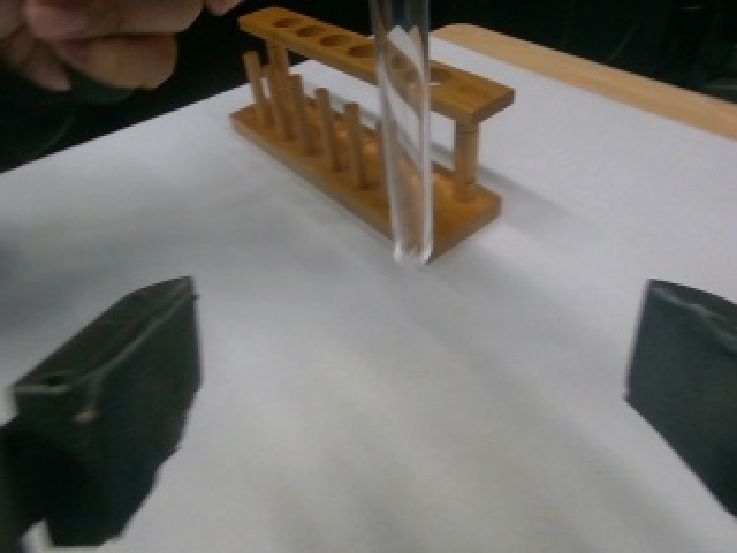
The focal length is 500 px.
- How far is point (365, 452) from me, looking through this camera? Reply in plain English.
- Seen from the camera, point (365, 452) lies at a depth of 21.9 cm.
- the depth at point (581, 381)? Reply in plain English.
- Point (581, 381) appears at a camera distance of 23.6 cm.
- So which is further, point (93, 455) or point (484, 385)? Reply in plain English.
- Of point (93, 455) and point (484, 385), the camera is farther from point (484, 385).
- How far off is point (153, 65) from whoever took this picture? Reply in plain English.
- Relative to the camera, point (153, 65) sits at a depth of 17.8 cm.
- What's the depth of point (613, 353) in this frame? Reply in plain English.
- The distance between the camera and point (613, 353) comes out to 24.6 cm.
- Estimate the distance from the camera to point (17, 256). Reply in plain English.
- The scene depth at point (17, 256) is 33.4 cm.
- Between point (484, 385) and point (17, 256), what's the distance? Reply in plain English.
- The straight-line distance between point (484, 385) and point (17, 256) is 31.5 cm.
